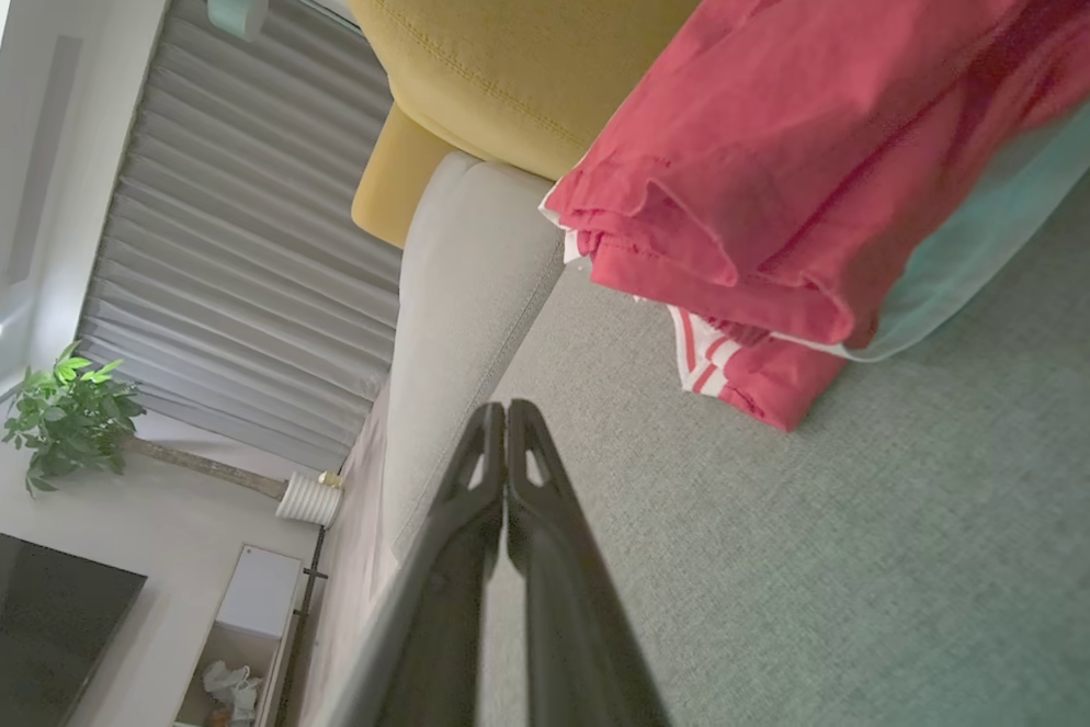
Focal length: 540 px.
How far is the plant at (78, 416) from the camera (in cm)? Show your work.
Physical span ≈ 76.2 cm
Edge pixels: (16, 447), (137, 388)
Span in the image = √((137 − 16)² + (447 − 388)²) = 135 px
Distance from the camera = focal length × physical span ÷ span in the image = 540 × 76.2 ÷ 135 = 304.8 cm
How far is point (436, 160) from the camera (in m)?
2.72
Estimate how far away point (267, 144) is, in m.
3.46
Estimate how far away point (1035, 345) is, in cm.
12.3
